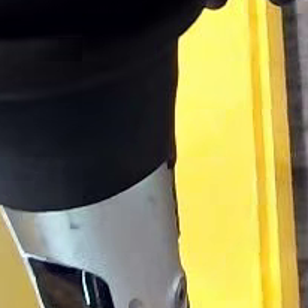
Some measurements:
camera range to the surface at column 45, row 130: 63 mm
the surface at column 21, row 177 depth estimate: 69 mm
the surface at column 262, row 289 camera range: 423 mm
the surface at column 53, row 150 observed depth: 65 mm
